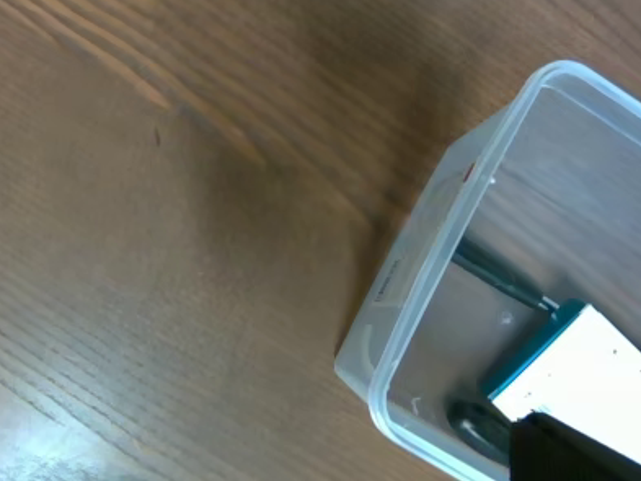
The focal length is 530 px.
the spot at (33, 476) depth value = 10.4 inches.
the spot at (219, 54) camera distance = 12.3 inches.
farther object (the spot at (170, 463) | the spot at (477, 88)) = The spot at (477, 88).
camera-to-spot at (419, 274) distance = 8.9 inches.
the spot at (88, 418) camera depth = 10.8 inches.
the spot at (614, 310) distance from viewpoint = 14.3 inches.
